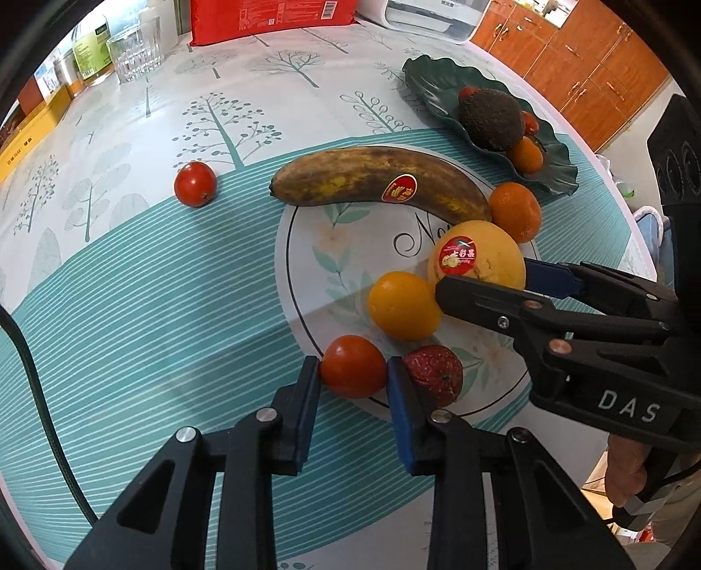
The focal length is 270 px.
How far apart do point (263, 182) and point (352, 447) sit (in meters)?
0.163

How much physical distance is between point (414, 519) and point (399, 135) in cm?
27.5

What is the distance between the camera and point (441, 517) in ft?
0.140

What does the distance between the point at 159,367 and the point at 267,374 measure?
0.198 ft

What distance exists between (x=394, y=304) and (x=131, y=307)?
145mm

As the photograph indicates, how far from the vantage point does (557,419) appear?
14.4 centimetres

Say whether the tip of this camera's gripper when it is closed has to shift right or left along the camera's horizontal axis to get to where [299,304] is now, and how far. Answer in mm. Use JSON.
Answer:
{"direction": "left", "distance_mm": 25}

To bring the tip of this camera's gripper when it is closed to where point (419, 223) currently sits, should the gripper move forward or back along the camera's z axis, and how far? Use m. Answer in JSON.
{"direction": "forward", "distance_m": 0.037}

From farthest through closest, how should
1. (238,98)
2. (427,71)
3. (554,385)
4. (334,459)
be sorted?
(427,71), (238,98), (334,459), (554,385)

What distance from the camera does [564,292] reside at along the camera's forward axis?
11.6 centimetres

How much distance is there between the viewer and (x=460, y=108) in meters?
0.180

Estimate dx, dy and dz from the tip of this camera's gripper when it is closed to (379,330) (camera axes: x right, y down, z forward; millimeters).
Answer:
(16, -17, 10)

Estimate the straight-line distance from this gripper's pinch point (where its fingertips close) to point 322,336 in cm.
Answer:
2.0

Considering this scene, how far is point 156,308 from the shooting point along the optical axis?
0.121 meters

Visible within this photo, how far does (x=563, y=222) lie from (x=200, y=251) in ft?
1.072

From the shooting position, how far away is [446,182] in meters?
0.144

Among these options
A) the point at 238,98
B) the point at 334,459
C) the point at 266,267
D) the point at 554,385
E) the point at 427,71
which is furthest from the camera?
the point at 427,71

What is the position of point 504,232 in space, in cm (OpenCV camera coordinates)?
(8.1, -3.4, 12.1)

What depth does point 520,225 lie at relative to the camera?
0.153 metres

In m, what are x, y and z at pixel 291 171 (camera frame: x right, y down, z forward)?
(-0.031, -0.068, 0.133)

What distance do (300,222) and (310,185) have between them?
0.080 feet

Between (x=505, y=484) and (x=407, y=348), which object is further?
(x=407, y=348)

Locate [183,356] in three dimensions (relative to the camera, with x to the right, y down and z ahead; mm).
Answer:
(-85, 30, 117)

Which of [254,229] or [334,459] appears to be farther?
[254,229]

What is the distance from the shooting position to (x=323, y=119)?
0.185 m

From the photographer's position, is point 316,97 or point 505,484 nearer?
point 505,484

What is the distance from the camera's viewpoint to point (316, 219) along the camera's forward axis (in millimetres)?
154
